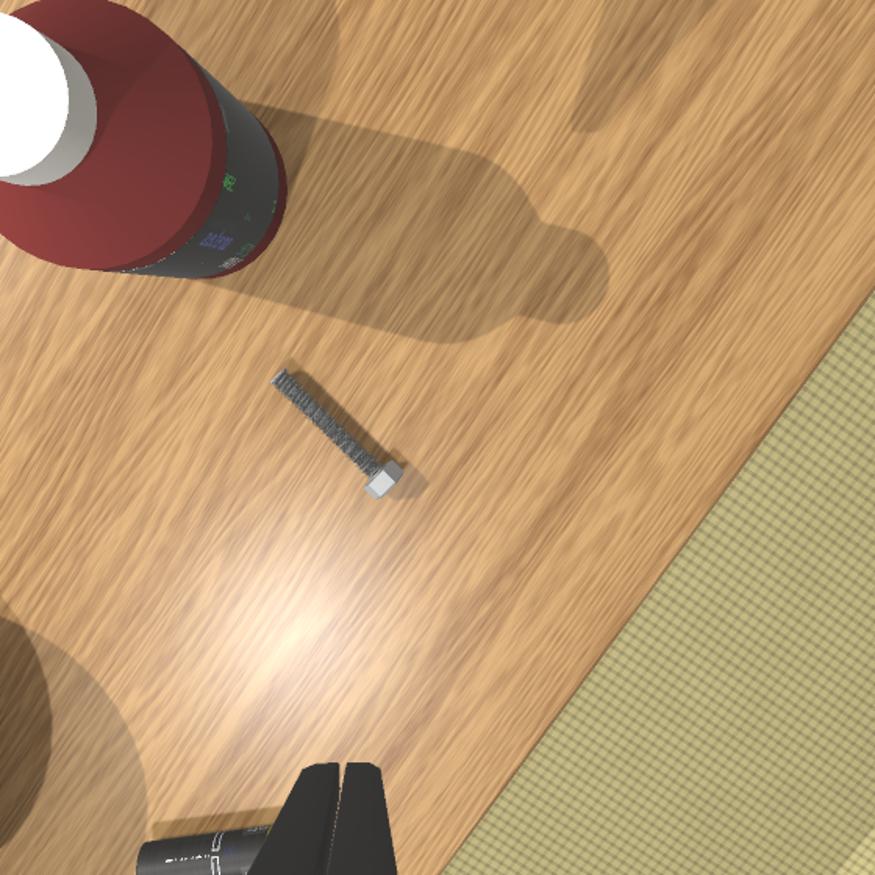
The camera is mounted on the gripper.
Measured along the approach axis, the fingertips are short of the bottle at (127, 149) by 11 cm.
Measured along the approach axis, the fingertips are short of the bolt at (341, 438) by 20 cm.
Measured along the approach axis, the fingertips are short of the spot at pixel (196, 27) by 22 cm.
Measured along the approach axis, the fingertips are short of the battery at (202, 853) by 20 cm.
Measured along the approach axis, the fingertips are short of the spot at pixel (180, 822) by 21 cm.
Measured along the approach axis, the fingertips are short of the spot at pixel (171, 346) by 21 cm.
